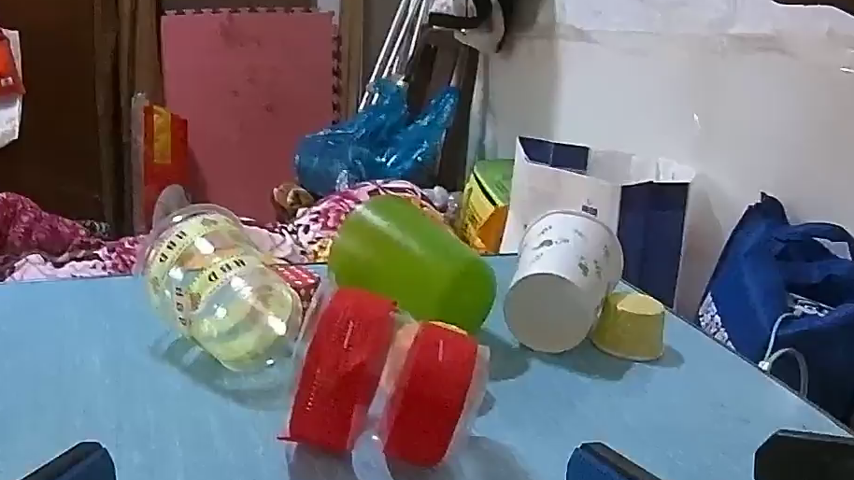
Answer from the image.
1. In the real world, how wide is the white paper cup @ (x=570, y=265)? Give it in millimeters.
54 mm
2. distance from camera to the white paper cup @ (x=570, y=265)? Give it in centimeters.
37.0 cm
